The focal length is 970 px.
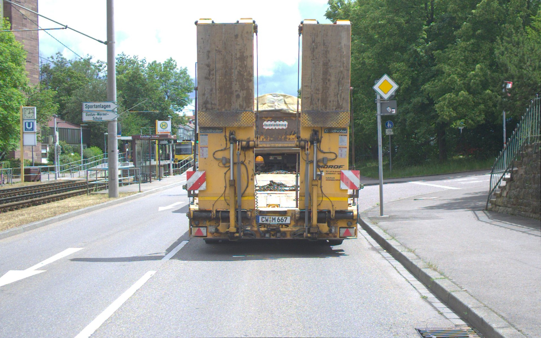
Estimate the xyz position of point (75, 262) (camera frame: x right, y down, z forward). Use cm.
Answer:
(-272, 136, 1359)

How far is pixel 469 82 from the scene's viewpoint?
42.5 metres

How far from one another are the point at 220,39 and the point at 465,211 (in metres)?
9.81

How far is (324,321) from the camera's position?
891 cm

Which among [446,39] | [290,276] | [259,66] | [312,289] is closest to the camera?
[312,289]

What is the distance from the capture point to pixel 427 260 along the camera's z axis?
41.9 feet

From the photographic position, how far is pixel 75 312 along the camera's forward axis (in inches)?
365

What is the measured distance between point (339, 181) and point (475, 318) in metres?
5.48

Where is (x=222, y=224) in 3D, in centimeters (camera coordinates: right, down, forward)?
(-68, 85, 1412)

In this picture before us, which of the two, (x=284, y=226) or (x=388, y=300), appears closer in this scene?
(x=388, y=300)

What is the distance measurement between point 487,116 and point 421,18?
9302mm

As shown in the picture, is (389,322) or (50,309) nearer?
(389,322)

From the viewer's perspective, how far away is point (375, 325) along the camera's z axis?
8698 millimetres

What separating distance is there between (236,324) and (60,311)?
1898mm

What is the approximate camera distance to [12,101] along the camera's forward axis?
190 feet

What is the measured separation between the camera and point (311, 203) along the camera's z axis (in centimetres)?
1395

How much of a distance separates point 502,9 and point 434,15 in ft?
22.1

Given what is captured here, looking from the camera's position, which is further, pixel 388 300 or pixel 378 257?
pixel 378 257

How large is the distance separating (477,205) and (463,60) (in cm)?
2125

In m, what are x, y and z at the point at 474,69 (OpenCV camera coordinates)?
(9.23, -4.27, 43.25)

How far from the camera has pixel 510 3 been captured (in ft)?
144

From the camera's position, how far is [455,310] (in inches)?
374

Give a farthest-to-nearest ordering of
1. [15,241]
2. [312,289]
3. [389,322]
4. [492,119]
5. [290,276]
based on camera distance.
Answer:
[492,119], [15,241], [290,276], [312,289], [389,322]
